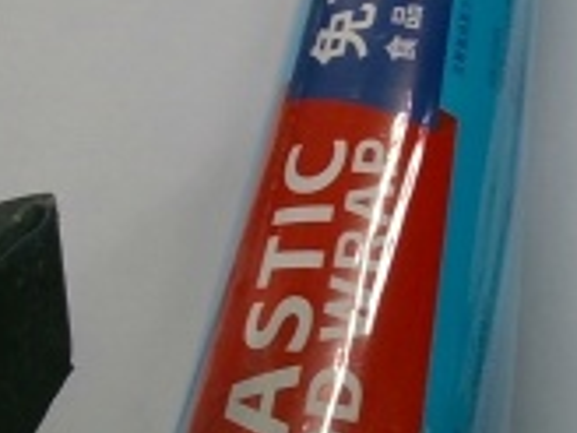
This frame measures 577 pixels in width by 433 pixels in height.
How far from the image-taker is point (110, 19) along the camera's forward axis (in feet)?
0.853

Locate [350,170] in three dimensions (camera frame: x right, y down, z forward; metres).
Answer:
(0.011, -0.008, 0.136)

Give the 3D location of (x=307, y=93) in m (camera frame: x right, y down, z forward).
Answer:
(0.004, -0.023, 0.145)

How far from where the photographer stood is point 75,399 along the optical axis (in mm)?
194

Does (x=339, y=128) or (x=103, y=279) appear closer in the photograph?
(x=339, y=128)

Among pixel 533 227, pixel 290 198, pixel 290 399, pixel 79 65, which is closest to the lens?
pixel 290 399

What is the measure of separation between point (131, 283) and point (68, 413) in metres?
0.036

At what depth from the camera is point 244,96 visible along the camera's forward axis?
0.749 feet

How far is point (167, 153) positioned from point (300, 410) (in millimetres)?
133

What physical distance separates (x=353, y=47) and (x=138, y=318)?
0.309ft

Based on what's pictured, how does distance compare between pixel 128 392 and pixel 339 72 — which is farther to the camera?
pixel 128 392

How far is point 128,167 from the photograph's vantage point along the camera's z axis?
0.742 ft

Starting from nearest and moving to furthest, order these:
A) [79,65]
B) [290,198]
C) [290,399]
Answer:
[290,399] < [290,198] < [79,65]

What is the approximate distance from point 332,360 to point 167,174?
12.2 centimetres

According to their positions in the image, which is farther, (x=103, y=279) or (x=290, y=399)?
(x=103, y=279)

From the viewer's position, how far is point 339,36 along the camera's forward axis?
0.495 ft

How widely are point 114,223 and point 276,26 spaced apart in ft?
0.262

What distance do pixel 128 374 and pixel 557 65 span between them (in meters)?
0.141

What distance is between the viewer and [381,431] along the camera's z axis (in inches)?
4.17

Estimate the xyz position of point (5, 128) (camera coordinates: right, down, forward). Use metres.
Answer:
(-0.090, -0.028, 0.246)

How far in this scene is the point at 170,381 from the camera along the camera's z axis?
19.0 centimetres

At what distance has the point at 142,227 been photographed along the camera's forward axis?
0.214 meters

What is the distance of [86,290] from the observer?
209 millimetres
